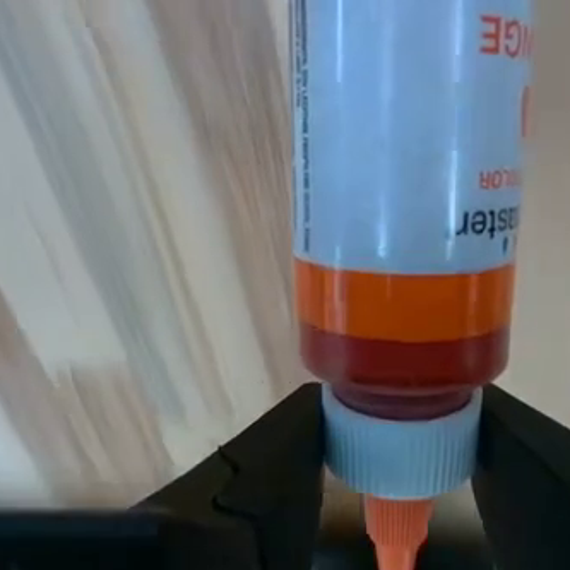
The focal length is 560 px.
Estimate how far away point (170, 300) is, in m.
0.20
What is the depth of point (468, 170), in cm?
7.2
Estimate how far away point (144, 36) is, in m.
0.15
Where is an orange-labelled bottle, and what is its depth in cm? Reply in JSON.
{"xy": [411, 71], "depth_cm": 6.8}
